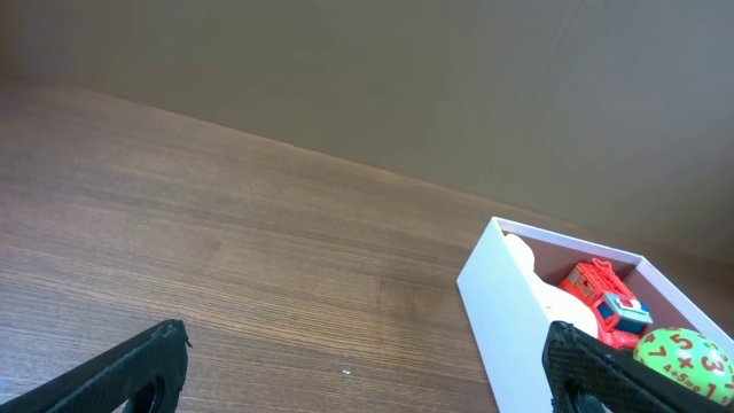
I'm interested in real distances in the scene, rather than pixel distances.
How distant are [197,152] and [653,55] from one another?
0.669 meters

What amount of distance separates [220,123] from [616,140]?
0.650 meters

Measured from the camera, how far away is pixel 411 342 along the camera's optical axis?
13.01 inches

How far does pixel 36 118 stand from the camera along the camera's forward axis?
17.91 inches

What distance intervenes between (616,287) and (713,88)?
0.428 metres

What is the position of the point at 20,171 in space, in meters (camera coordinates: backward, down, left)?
(-0.367, -0.036, 0.346)

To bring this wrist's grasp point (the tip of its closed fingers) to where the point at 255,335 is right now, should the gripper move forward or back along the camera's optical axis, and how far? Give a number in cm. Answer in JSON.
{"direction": "forward", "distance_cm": 19.4}

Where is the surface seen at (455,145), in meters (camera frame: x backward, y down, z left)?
(-0.617, -0.103, -0.146)

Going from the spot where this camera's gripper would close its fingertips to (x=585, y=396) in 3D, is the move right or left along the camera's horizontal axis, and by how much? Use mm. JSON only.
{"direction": "right", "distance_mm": 49}

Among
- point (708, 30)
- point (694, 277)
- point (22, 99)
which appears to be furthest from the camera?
point (694, 277)

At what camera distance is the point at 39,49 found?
1.759 feet

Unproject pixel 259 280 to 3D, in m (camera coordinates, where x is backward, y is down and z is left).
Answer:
(-0.338, 0.066, 0.098)

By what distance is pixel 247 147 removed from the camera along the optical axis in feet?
1.834

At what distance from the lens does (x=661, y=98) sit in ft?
1.892

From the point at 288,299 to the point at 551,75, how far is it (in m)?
0.501

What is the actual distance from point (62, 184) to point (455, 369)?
41.8 cm

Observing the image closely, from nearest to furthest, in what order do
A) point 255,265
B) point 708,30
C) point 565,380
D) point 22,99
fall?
point 565,380 → point 255,265 → point 22,99 → point 708,30

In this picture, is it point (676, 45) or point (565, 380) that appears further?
point (676, 45)

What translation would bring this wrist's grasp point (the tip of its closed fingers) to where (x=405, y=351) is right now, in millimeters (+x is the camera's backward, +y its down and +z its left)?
(-225, 90, -33)

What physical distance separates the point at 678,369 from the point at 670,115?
471 millimetres

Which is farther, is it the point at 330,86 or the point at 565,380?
the point at 330,86

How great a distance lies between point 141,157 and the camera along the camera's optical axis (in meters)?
0.450

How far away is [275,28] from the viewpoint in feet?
1.713

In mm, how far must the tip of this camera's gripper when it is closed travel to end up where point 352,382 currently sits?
209

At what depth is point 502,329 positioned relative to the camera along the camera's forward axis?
1.039 ft

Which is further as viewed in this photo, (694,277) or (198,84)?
(694,277)

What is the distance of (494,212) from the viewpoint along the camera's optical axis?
0.622m
